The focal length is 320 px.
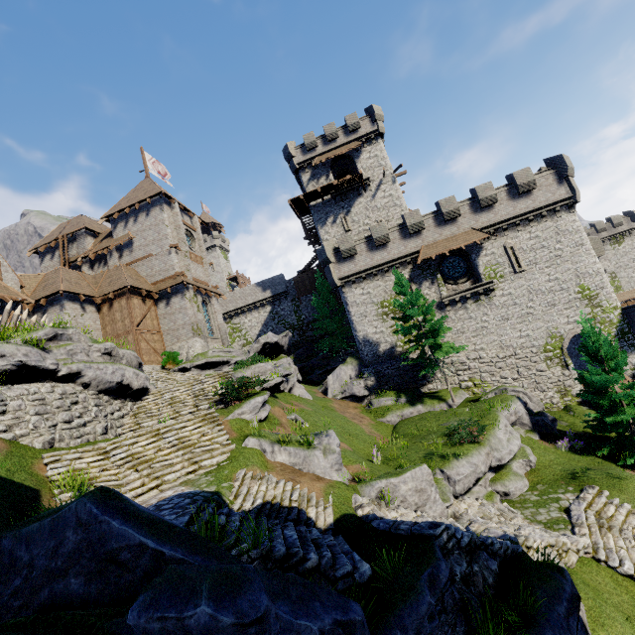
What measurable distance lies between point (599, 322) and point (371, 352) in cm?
1716

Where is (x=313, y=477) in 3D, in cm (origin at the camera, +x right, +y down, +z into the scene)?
(-15, 550, 1091)

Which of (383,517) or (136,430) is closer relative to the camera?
(383,517)

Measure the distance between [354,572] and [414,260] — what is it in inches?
969

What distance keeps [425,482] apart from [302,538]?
259 inches

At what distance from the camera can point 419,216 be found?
26844 millimetres

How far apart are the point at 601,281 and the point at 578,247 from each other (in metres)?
3.04

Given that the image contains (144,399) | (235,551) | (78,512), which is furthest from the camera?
(144,399)

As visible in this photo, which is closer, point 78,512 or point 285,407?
point 78,512

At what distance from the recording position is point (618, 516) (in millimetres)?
12188

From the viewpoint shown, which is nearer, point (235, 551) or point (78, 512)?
point (78, 512)

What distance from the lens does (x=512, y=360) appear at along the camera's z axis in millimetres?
24609

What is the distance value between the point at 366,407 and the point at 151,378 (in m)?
15.5

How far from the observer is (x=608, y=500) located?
12969 millimetres

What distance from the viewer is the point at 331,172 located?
36938 millimetres

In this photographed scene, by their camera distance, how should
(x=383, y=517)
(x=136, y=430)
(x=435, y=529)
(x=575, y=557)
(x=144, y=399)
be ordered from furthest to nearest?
(x=144, y=399) → (x=136, y=430) → (x=575, y=557) → (x=383, y=517) → (x=435, y=529)

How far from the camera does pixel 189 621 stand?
3160 millimetres

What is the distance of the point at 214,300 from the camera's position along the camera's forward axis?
1287 inches

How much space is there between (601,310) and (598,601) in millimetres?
21818

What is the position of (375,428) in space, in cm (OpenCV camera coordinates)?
(381, 726, 2084)

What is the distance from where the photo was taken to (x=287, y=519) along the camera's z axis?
8.50 meters

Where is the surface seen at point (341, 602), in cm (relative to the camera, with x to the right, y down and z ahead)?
(39, 456, 507)

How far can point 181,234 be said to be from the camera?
1191 inches
